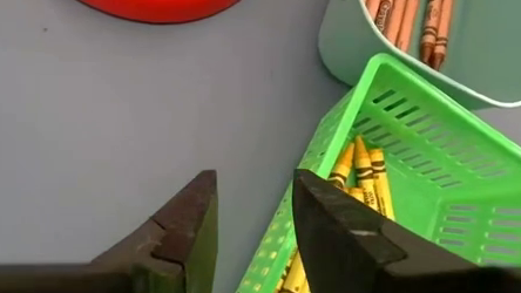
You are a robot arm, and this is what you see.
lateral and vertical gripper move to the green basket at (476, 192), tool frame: right by 125 mm / down by 48 mm
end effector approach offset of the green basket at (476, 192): 82 mm
